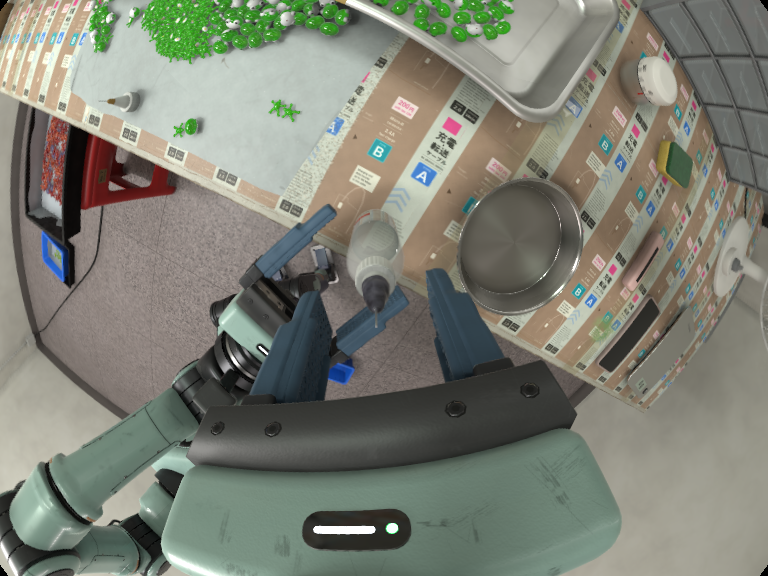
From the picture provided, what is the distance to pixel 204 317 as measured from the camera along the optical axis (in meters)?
1.171

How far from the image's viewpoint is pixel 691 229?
285 mm

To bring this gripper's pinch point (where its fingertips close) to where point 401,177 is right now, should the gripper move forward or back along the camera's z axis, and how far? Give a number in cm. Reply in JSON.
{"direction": "forward", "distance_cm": 11.1}

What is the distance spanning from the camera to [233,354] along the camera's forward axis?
0.718 feet

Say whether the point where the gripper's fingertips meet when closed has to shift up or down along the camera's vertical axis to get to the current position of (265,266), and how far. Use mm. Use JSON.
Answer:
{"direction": "up", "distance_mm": 25}

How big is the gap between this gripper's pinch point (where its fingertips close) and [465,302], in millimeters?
56

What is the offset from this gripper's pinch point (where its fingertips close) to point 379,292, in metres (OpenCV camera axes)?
(0.002, -0.005, 0.000)

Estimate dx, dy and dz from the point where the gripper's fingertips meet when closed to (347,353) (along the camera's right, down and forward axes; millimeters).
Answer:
(-28, 51, 95)

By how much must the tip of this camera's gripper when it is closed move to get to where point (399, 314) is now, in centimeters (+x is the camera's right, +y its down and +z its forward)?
(6.9, 10.3, 103.5)

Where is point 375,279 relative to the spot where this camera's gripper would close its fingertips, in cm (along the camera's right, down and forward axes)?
(-0.1, -1.3, 0.8)

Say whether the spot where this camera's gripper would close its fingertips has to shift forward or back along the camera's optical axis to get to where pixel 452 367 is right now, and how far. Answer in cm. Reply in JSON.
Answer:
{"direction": "back", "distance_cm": 6.9}

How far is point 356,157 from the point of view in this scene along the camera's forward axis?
0.254 m

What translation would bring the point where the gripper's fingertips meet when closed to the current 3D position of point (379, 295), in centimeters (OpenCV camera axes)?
(0.2, -0.4, -0.2)

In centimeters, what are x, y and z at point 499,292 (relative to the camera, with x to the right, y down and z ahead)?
(13.4, 0.5, 31.3)

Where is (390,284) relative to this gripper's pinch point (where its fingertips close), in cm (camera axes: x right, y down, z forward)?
(0.8, -1.0, 2.2)

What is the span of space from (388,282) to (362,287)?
0.015 m

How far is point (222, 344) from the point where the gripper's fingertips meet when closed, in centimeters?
16.4

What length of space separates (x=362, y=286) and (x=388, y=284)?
1.5cm

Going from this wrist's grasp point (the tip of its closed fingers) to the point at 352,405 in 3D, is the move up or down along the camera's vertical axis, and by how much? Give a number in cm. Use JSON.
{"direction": "down", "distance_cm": 2.0}

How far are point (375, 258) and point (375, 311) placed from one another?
0.044 m
